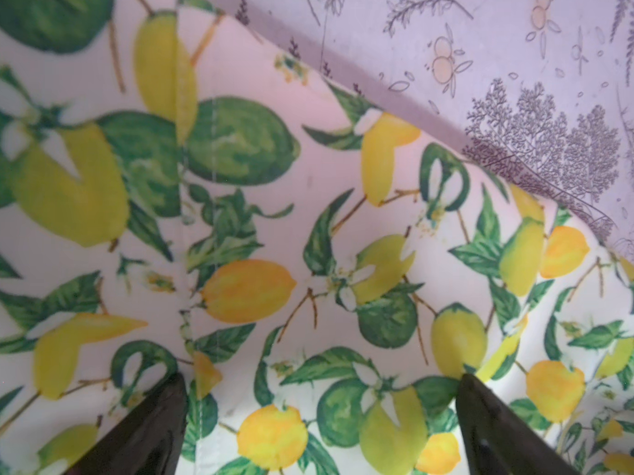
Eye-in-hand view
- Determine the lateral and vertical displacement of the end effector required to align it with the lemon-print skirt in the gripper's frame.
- Move 4.2 centimetres to the left and 5.3 centimetres up to align with the lemon-print skirt.
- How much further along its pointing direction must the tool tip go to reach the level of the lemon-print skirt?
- The lemon-print skirt: 1.0 centimetres.
